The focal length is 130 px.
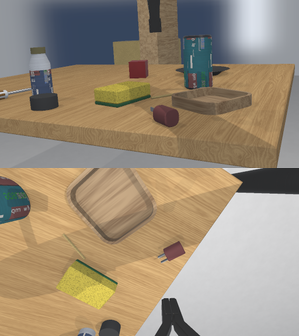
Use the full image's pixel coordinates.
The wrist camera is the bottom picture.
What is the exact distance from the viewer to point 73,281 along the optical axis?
25.4 centimetres

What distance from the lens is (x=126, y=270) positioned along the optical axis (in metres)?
0.283

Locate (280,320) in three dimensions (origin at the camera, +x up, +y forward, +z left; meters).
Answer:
(-0.664, 1.277, -1.271)

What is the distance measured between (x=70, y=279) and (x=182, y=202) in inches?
9.92

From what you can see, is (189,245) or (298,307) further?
(298,307)

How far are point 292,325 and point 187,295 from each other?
117.9 cm

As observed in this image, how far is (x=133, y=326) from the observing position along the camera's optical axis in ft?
1.184

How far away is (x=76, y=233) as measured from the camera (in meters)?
0.246

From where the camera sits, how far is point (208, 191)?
0.721ft

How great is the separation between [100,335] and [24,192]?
34.3cm

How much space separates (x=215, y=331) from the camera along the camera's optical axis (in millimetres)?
1333

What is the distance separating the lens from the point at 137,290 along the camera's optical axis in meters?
0.307

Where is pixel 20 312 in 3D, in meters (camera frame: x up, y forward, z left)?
(-0.151, 0.330, 0.323)

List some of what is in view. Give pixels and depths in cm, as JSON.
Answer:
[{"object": "charger", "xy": [172, 252], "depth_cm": 23.9}, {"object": "tray", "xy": [111, 202], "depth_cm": 22.1}, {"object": "sponge", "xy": [87, 284], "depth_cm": 25.8}, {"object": "cap", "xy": [110, 328], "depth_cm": 32.6}]

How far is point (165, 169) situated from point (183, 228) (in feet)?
0.331

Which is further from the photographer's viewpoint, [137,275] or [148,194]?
[137,275]

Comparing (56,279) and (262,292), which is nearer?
(56,279)

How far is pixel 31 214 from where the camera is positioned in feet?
0.754
